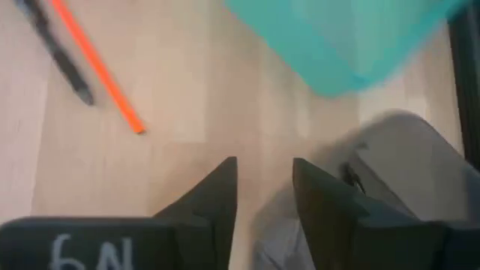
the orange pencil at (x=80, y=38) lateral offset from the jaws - 16 cm left.
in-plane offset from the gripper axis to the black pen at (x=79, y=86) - 15 cm left, then 2 cm up.
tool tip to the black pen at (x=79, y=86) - 19 cm.
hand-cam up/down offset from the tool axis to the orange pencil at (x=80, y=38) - 6 cm up.
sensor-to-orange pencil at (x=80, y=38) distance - 22 cm.
